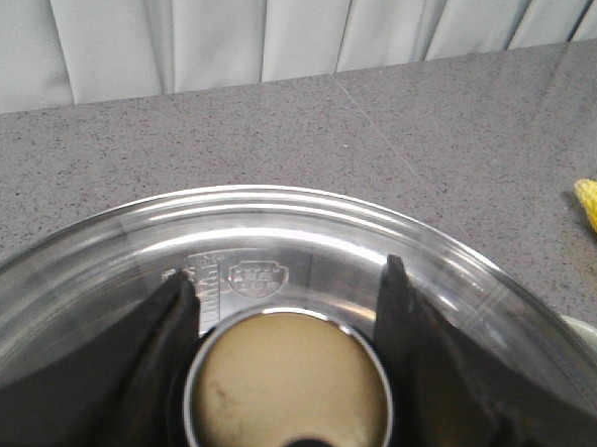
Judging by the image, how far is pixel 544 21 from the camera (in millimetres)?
653

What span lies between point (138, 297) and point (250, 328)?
0.111 metres

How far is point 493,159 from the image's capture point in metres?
0.488

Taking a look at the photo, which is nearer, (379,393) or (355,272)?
(379,393)

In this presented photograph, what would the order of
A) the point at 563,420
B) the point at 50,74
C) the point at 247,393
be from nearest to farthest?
1. the point at 563,420
2. the point at 247,393
3. the point at 50,74

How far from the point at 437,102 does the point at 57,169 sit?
0.393 metres

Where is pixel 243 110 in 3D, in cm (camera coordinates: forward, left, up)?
(49.5, 5.5, 11.4)

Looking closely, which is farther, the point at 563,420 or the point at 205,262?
the point at 205,262

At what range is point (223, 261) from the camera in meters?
0.215

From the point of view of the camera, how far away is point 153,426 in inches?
3.55

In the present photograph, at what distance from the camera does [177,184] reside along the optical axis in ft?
1.350

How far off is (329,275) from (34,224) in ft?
0.832

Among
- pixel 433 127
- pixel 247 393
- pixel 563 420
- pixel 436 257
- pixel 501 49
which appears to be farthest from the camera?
pixel 501 49

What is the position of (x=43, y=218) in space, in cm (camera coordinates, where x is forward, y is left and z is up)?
(37.0, 18.8, 0.4)

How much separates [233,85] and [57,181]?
0.703 feet

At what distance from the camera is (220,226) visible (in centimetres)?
21.3

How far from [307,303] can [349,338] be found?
0.394 ft

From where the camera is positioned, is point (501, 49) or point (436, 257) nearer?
point (436, 257)

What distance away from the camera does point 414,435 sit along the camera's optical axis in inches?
3.80

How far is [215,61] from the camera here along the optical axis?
50.0cm

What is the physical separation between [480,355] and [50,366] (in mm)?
70

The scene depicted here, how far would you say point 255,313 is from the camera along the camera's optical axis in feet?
0.356

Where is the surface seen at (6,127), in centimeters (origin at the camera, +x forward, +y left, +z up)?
(43.3, 25.5, 8.4)
